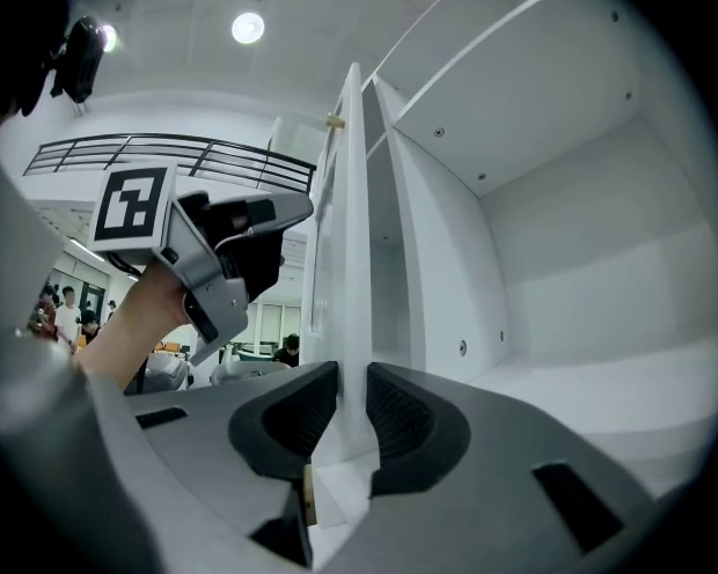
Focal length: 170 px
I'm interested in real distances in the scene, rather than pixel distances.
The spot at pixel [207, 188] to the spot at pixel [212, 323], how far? 91 inches.
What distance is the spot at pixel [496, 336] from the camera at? 8 inches.
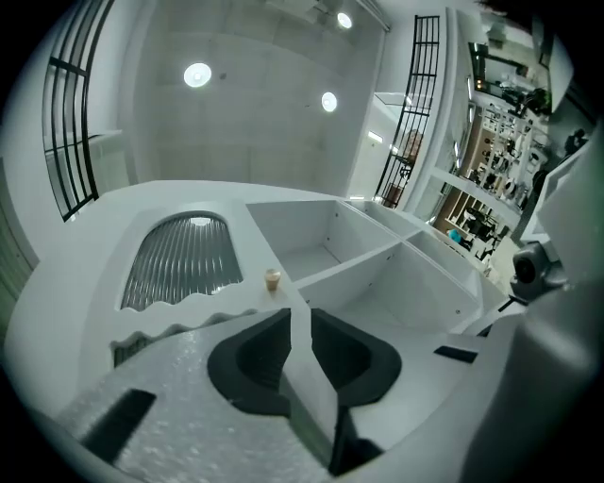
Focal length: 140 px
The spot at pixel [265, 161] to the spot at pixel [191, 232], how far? 171 inches.
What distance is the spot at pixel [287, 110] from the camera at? 125 inches.
